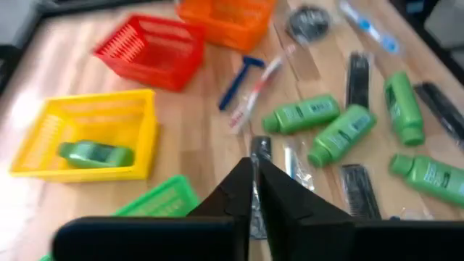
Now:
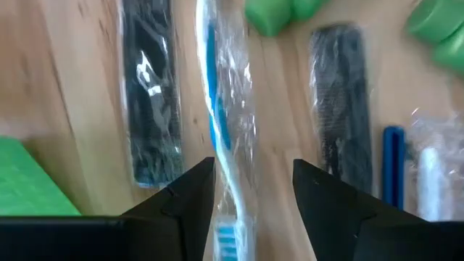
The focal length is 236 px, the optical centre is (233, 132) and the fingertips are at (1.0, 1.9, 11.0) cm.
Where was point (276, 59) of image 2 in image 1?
[323, 177]
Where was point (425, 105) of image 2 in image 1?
[408, 206]
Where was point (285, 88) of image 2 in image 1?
[329, 190]
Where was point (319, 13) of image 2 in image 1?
[343, 158]
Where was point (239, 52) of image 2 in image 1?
[303, 169]
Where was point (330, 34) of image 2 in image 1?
[350, 167]
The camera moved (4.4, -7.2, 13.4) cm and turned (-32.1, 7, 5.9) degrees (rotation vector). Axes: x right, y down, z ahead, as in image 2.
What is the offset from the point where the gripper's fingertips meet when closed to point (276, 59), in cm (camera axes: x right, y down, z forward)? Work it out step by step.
In image 1: (323, 177)
Lens distortion: small
With the camera's turn undone = (323, 177) rotated by (32.1, -7, -5.9) degrees = (292, 32)
Shift in y = 32 - 59 = -27 px
Pixels from centre = 32 - 132 = -100 px
Depth = (focal length * move down - pixels from centre * move ahead) / shift = (236 * (-7.2) - (-100) * 13.4) / (-27) = (-1699.2 - (-1340)) / (-27) = -359.2 / (-27) = 13.3 cm
Right of the camera = (x - centre x) * depth / focal length = (276 - 233) * 13.3 / 236 = 2.4 cm
Down from the camera = (y - centre y) * depth / focal length = (59 - 132) * 13.3 / 236 = -4.1 cm
From the fingertips = (right, down, depth) - fingertips = (2.4, -4.1, 13.3) - (1.0, 1.9, 11.0) = (1.4, -6.0, 2.3) cm
Would closing now pinch that exact spot? no
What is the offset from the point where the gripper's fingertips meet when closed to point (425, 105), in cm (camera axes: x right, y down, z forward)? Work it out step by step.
In image 1: (408, 206)
Lens distortion: small
With the camera's turn undone = (408, 206) rotated by (32.1, -7, -5.9) degrees = (367, 54)
Shift in x = 367 - 425 = -58 px
Pixels from centre = 367 - 233 = 134 px
Depth = (focal length * move right - pixels from centre * move ahead) / shift = (236 * 4.4 - 134 * 13.4) / (-58) = (1038.4 - 1795.6) / (-58) = -757.2 / (-58) = 13.1 cm
Right of the camera = (x - centre x) * depth / focal length = (425 - 233) * 13.1 / 236 = 10.7 cm
Down from the camera = (y - centre y) * depth / focal length = (105 - 132) * 13.1 / 236 = -1.5 cm
From the fingertips = (right, down, depth) - fingertips = (10.7, -1.5, 13.1) - (1.0, 1.9, 11.0) = (9.7, -3.4, 2.1) cm
Would closing now pinch that exact spot? no
